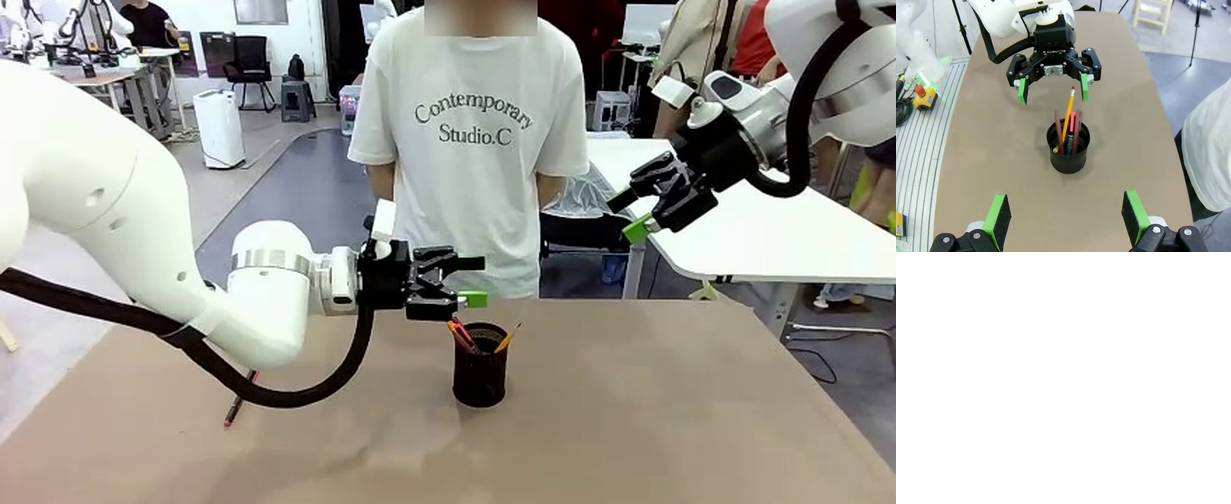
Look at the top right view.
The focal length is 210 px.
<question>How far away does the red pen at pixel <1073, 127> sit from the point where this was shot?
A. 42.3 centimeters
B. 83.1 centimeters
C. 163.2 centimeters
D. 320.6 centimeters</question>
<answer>A</answer>
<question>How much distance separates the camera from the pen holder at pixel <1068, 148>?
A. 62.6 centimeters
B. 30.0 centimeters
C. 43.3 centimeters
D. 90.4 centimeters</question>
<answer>C</answer>
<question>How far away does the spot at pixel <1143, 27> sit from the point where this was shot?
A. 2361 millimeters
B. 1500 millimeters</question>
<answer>A</answer>
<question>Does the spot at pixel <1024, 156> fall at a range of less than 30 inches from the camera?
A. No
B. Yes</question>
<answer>B</answer>
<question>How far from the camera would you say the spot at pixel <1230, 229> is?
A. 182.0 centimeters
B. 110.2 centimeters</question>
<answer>B</answer>
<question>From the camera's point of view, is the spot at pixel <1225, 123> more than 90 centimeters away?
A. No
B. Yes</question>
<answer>A</answer>
